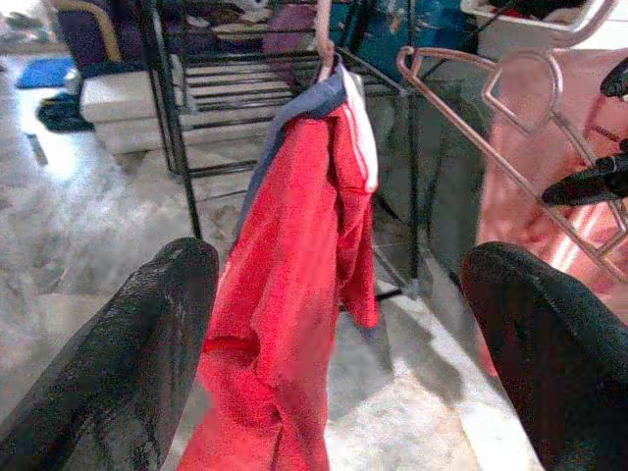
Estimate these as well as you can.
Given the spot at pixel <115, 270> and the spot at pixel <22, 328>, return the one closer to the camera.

the spot at pixel <22, 328>

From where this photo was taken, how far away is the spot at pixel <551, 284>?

72 mm

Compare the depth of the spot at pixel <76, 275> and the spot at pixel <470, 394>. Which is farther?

the spot at pixel <76, 275>

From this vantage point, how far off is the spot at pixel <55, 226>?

1181 mm

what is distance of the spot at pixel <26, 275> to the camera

1029 mm

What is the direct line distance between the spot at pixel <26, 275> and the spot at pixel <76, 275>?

122 mm

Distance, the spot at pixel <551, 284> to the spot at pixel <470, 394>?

947 mm

